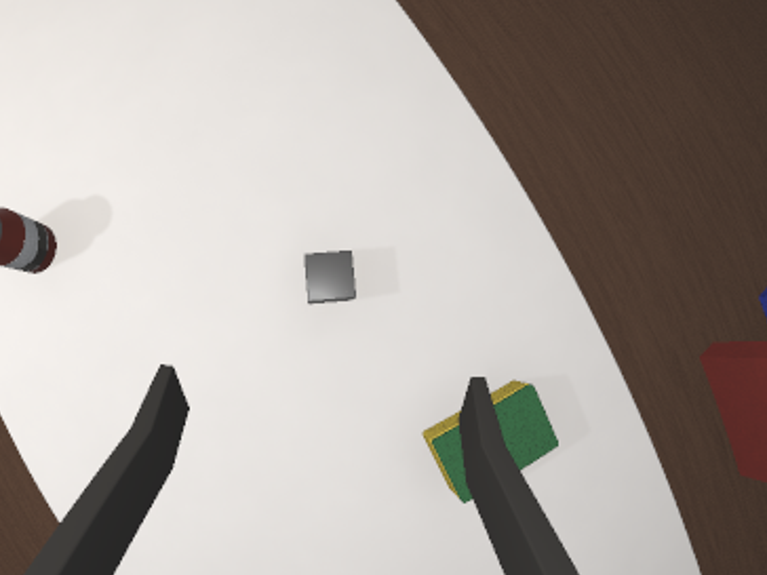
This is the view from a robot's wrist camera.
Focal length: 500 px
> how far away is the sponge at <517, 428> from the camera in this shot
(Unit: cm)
about 35.5 centimeters
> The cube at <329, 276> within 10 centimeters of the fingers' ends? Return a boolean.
false
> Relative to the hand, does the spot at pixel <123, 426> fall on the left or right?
left
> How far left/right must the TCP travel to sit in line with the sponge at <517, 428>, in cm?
right by 13.0 centimeters
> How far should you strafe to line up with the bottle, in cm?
left by 24.9 centimeters
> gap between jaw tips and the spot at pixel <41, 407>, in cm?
about 35.3 centimeters
